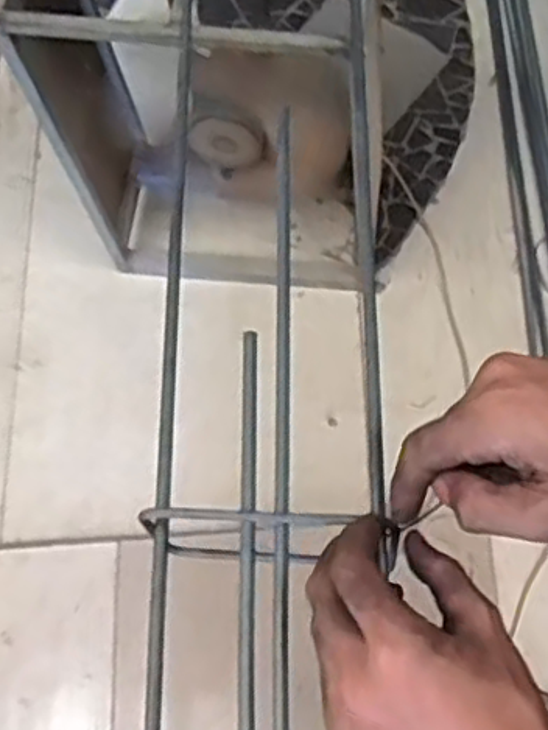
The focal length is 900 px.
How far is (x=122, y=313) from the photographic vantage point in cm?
166.2

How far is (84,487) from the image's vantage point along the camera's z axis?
153.6 centimetres

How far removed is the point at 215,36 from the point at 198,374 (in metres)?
0.671

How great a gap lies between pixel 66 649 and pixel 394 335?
0.746m

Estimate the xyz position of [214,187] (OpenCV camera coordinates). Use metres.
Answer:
(-0.100, -0.323, 1.705)

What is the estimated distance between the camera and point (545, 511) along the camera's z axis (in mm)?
332

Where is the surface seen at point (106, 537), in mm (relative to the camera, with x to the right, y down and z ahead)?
(-259, 280, 1485)

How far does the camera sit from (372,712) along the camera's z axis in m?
0.335

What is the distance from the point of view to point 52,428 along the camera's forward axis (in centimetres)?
161.3

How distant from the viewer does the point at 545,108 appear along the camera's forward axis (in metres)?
1.778

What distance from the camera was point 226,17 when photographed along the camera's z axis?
1.895 m

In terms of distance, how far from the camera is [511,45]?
183.5 cm

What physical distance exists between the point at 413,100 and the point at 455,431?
5.327ft

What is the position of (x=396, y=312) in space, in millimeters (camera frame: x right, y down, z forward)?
(227, -95, 1621)

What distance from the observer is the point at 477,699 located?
0.328 meters

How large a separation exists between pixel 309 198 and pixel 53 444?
25.57 inches

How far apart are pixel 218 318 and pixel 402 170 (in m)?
0.460

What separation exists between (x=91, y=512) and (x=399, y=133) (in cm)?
94.1
